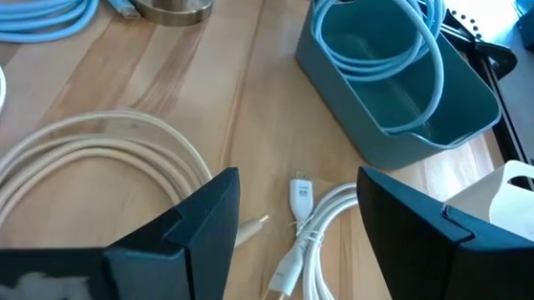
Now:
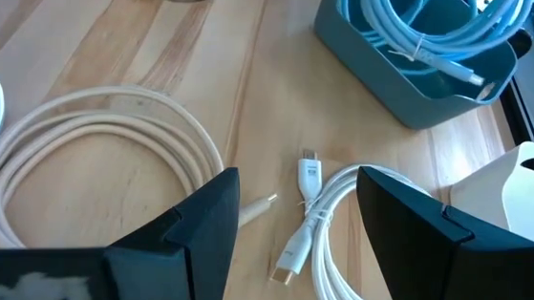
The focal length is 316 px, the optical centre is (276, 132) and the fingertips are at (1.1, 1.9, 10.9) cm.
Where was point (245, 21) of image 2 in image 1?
[238, 45]
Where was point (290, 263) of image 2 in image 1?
[282, 285]
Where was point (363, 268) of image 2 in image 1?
[354, 291]
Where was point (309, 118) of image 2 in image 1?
[300, 140]
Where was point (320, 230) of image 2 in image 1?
[311, 251]
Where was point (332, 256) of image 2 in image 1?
[324, 276]
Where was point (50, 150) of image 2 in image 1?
[43, 175]
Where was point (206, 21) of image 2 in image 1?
[200, 44]
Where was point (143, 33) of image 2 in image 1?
[138, 57]
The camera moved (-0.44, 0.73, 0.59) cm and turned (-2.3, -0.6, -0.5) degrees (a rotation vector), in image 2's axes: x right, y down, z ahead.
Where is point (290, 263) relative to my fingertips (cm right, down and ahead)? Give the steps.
Same point in image 1: (282, 285)
Lens distortion: small
With the camera's turn undone = (282, 285) rotated by (2.3, 0.6, 0.5) degrees = (284, 270)
Shift in y = 270 − 263 = 7 px, too small to triangulate
Depth ≈ 21.9 cm
Right of the camera = (x − centre x) × depth / focal length = (290 − 276) × 21.9 / 316 = 1.0 cm
Down from the camera = (y − centre y) × depth / focal length = (263 − 132) × 21.9 / 316 = 9.1 cm
Offset = (right, down, depth) − fingertips = (1.0, 9.1, 21.9) − (1.1, 1.9, 10.9) = (-0.1, 7.2, 11.0) cm
Between the fingers? no
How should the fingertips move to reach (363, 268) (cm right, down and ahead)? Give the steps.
Same point in image 1: (354, 291)
Lens distortion: small
With the camera's turn undone = (354, 291) rotated by (2.3, 0.6, 0.5) degrees = (355, 276)
Shift in x = 355 − 363 = -8 px, too small to triangulate
Depth ≈ 24.7 cm
Right of the camera ≈ 6.9 cm
Down from the camera ≈ 10.8 cm
Offset = (right, down, depth) − fingertips = (6.9, 10.8, 24.7) − (1.1, 1.9, 10.9) = (5.8, 8.9, 13.8) cm
Between the fingers? no
